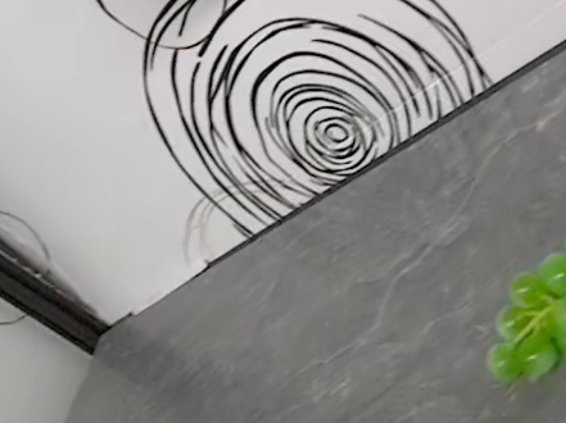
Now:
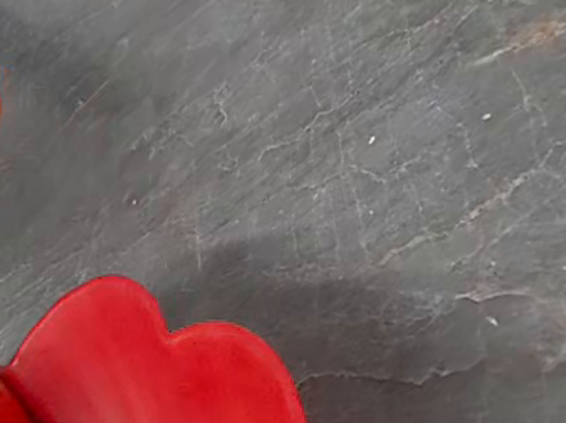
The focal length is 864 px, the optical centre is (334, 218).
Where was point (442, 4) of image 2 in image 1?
out of view
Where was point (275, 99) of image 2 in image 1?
out of view
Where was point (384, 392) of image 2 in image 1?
out of view
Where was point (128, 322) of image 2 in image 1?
out of view
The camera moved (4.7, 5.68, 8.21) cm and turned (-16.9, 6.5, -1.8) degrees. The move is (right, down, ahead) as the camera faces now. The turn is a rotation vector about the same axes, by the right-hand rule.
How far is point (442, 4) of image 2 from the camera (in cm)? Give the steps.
In image 1: out of view, so can't triangulate
Depth ≈ 31.0 cm
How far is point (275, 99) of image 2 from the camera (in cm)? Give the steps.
In image 1: out of view, so can't triangulate
Depth ≈ 35.4 cm
